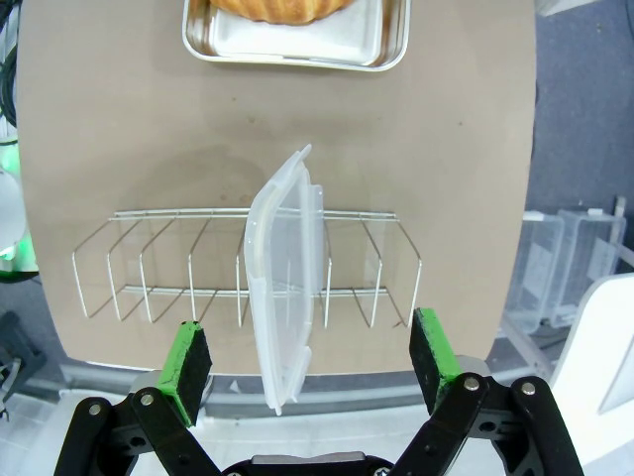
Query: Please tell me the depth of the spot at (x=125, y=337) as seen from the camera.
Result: 40.6 cm
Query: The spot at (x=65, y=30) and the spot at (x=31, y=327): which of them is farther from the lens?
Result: The spot at (x=31, y=327)
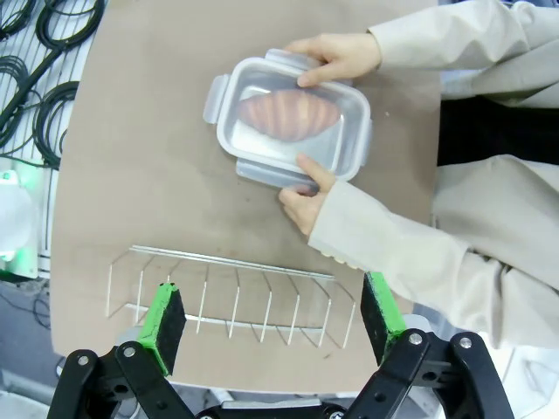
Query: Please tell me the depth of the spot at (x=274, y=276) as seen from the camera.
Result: 46.1 cm
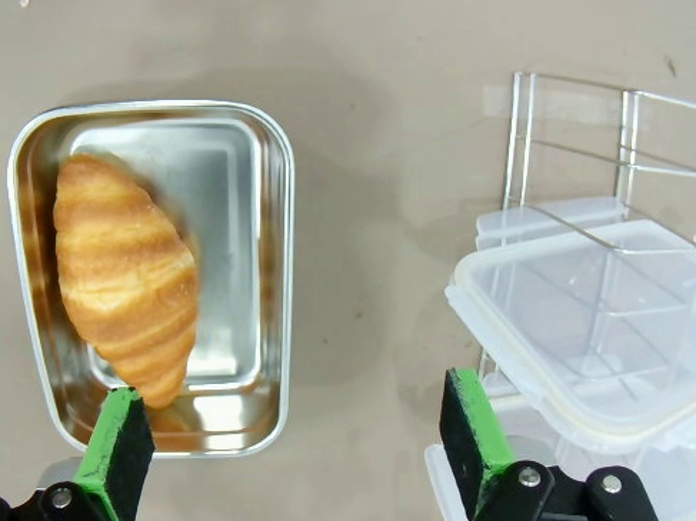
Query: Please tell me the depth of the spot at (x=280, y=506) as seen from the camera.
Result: 33.9 cm
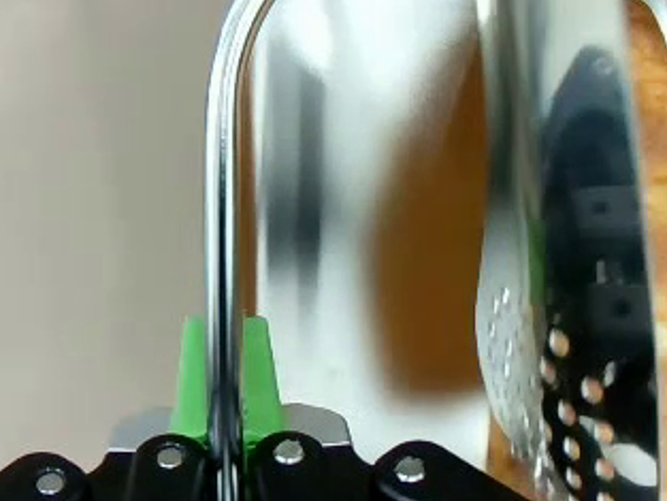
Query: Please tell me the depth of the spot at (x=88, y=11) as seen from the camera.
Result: 28.2 cm
